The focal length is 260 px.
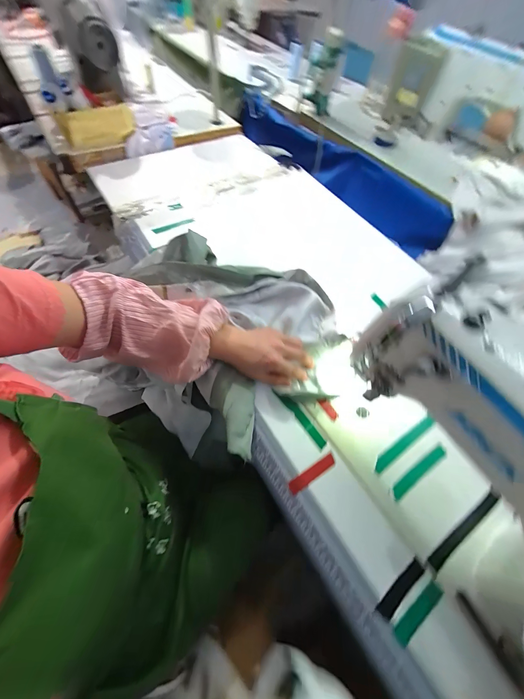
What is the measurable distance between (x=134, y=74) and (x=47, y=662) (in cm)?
156.7

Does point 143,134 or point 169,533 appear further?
point 143,134

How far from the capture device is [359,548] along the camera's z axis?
0.316 meters

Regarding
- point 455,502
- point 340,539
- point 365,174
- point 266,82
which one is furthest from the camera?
point 266,82

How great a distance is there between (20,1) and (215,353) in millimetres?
1914

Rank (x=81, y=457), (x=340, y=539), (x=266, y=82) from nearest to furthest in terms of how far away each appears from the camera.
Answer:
(x=81, y=457)
(x=340, y=539)
(x=266, y=82)

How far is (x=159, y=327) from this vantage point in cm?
37.3

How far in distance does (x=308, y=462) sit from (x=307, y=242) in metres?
0.577

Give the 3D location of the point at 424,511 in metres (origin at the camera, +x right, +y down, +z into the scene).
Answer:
(0.217, 0.218, 0.343)

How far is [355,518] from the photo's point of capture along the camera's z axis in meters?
0.334

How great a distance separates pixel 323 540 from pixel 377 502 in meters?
0.088

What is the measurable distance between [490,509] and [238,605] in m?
0.458

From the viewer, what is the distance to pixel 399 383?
0.272 meters

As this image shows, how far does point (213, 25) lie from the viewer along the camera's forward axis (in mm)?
1397

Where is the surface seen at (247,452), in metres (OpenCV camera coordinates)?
(-0.020, 0.137, 0.342)

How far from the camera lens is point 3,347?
265 millimetres

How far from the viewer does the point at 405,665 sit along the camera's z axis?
27.0 cm

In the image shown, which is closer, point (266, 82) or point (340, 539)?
point (340, 539)

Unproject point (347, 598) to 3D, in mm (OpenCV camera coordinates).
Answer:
(101, 295, 304)

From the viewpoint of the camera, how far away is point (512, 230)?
631 mm

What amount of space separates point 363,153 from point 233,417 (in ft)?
3.127

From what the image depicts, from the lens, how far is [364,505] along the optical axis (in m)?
0.342

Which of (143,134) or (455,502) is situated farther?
(143,134)
